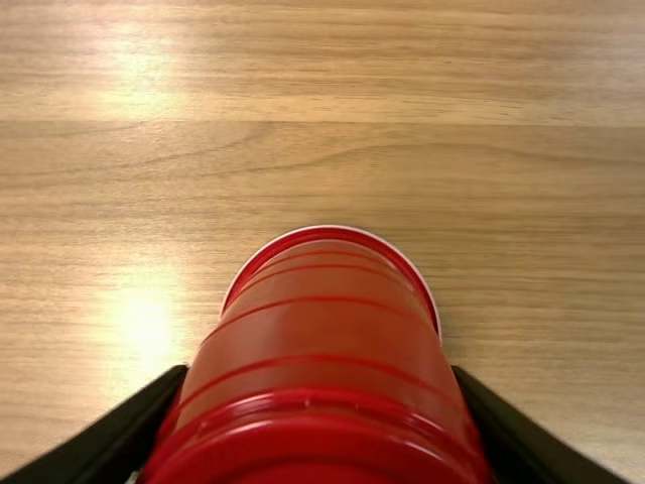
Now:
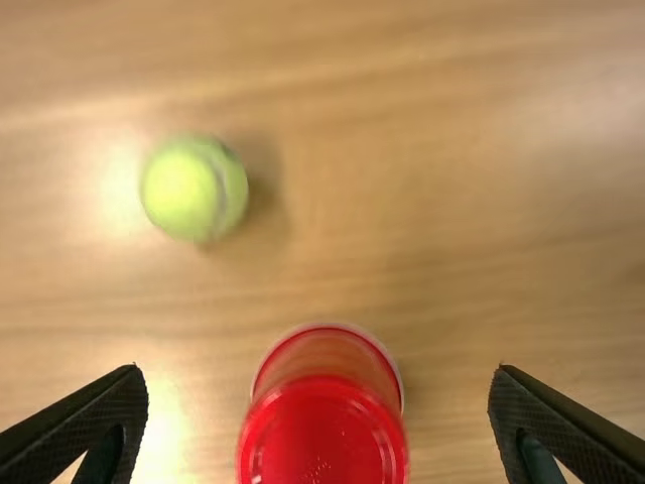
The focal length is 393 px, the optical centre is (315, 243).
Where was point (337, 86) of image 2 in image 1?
[573, 153]
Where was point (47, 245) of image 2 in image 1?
[48, 332]
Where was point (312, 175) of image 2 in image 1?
[492, 309]
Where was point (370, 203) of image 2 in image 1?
[571, 371]
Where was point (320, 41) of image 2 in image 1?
[567, 52]
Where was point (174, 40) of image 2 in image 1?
out of view
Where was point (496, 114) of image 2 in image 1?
out of view
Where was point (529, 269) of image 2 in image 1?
out of view
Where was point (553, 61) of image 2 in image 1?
out of view
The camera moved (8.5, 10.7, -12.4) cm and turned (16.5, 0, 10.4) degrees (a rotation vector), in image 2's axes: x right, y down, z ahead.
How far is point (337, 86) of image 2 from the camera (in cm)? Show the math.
In image 1: (573, 153)
Lens distortion: small
Corrected for the turn = (573, 153) rotated by (-16.5, 0, -10.4) degrees = (553, 224)
Shift in x = 553 - 337 = 216 px
Pixels from centre = 553 - 315 = 238 px
Depth = (focal length × move right - pixels from centre × move ahead) / shift = (393 × 8.5 - 238 × (-12.4)) / 216 = (3340.5 - (-2951.2)) / 216 = 6291.7 / 216 = 29.1 cm
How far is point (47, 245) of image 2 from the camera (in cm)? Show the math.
In image 1: (48, 332)
Lens distortion: small
Corrected for the turn = (48, 332) rotated by (-16.5, 0, -10.4) degrees = (45, 519)
Shift in y = 519 - 245 = 274 px
Pixels from centre = 519 - 243 = 276 px
Depth = (focal length × move down - pixels from centre × move ahead) / shift = (393 × 10.7 - 276 × (-12.4)) / 274 = (4205.1 - (-3422.4)) / 274 = 7627.5 / 274 = 27.8 cm
